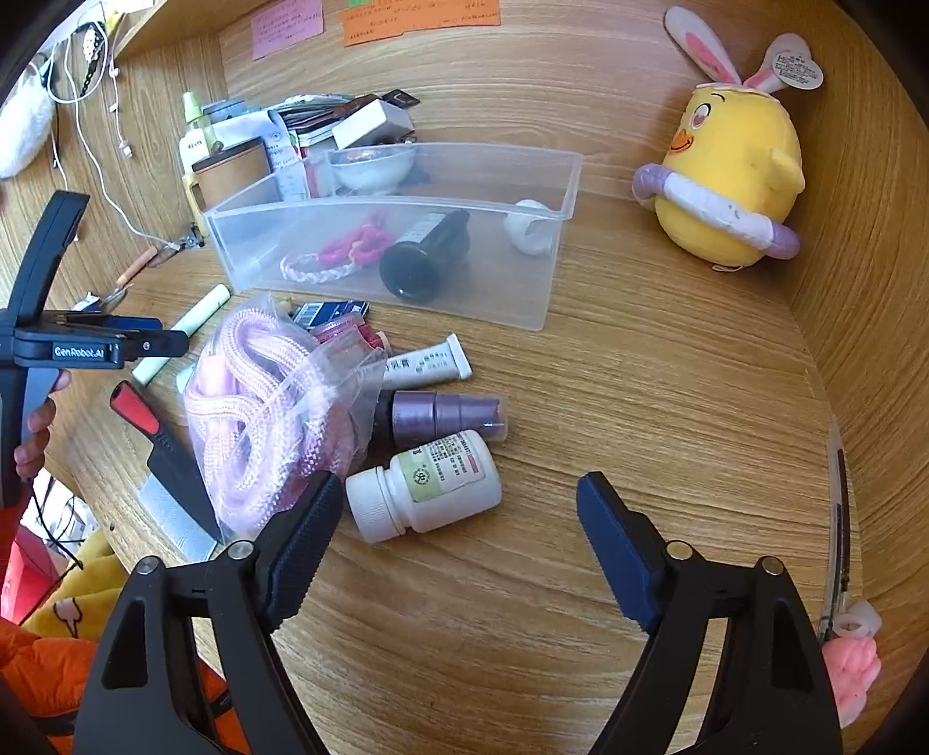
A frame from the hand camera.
Question: With view-space z negative in front of the camera, would the black bottle near (417, 263) or the white pill bottle near (446, 481) have a z of smaller magnitude? Answer the white pill bottle near (446, 481) or the black bottle near (417, 263).
Answer: the white pill bottle

Question: If a tracker's offset is estimated x minus true x (rightward positive), and it put the estimate on the white tube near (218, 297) when the truth was the white pill bottle near (446, 481), is the offset negative or positive?
Answer: negative

Question: Facing the camera, which way do I nudge the black bottle near (417, 263) so it gets nearer the white tube, my left or right?
Answer: right

Question: Does the white pill bottle near (446, 481) fail to be farther from the lens than the black bottle near (417, 263)?
Answer: yes

